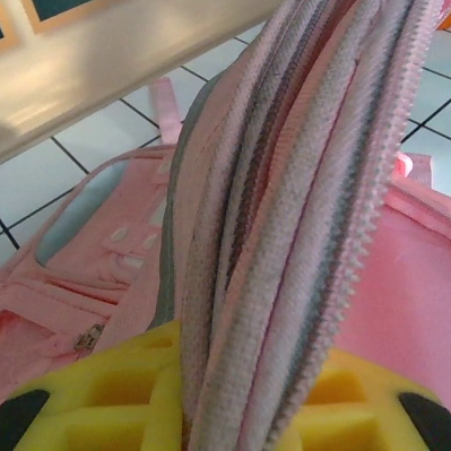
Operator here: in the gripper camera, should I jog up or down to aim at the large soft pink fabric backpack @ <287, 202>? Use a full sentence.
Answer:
Pointing the TCP at the large soft pink fabric backpack @ <287, 202> means moving it in the image up.
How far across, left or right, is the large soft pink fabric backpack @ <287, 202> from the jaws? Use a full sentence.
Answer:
The lateral offset of the large soft pink fabric backpack @ <287, 202> from the gripper fingertips is 0.3 inches to the right.
